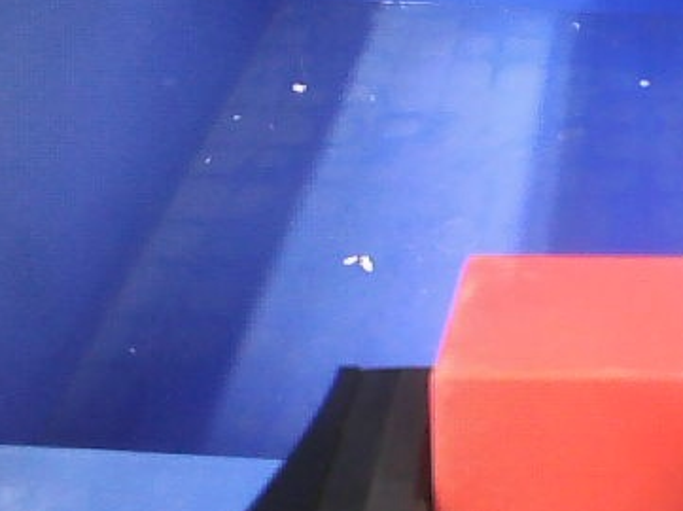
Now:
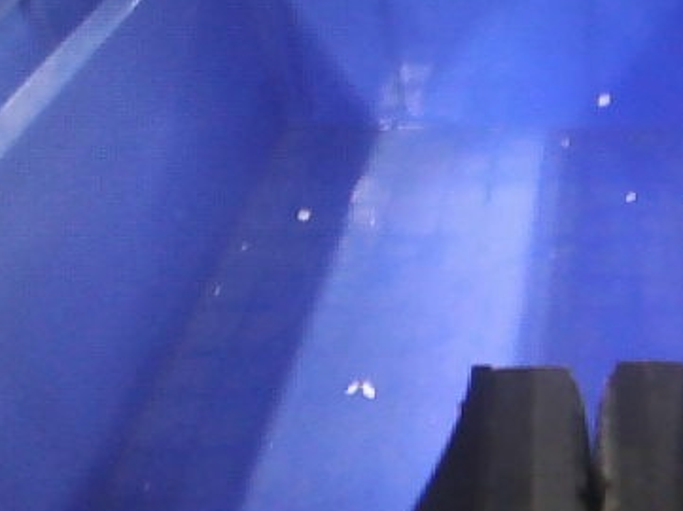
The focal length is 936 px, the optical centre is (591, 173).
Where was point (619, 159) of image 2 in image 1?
[634, 44]
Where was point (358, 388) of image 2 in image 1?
[356, 261]
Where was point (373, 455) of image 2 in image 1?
[369, 329]
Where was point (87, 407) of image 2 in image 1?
[67, 267]
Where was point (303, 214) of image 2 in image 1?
[299, 87]
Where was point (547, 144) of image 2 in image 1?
[557, 26]
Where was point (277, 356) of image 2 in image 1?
[269, 228]
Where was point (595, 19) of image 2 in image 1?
out of view
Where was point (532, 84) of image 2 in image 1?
out of view
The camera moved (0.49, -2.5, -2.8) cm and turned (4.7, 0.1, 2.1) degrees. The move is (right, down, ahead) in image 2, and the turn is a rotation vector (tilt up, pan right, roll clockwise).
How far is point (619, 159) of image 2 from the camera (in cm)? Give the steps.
Same point in image 1: (634, 44)
Lens distortion: small
With the camera's turn undone = (634, 44) rotated by (-4.7, -0.1, -2.1) degrees = (629, 120)
Shift in y = 120 - 159 = -39 px
Pixels from centre = 120 - 173 = -53 px
Depth = (focal length * move down - pixels from centre * move ahead) / shift = (936 * (-2.5) - (-53) * (-2.8)) / (-39) = (-2340 - 148.4) / (-39) = -2488.4 / (-39) = 63.8 cm
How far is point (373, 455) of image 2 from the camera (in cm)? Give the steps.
Same point in image 1: (369, 329)
Lens distortion: small
With the camera's turn undone = (369, 329) rotated by (-4.7, -0.1, -2.1) degrees = (371, 418)
Shift in y = 418 - 455 = -37 px
Pixels from centre = 418 - 173 = 245 px
Depth = (focal length * move down - pixels from centre * move ahead) / shift = (936 * (-2.5) - 245 * (-2.8)) / (-37) = (-2340 - (-686)) / (-37) = -1654 / (-37) = 44.7 cm
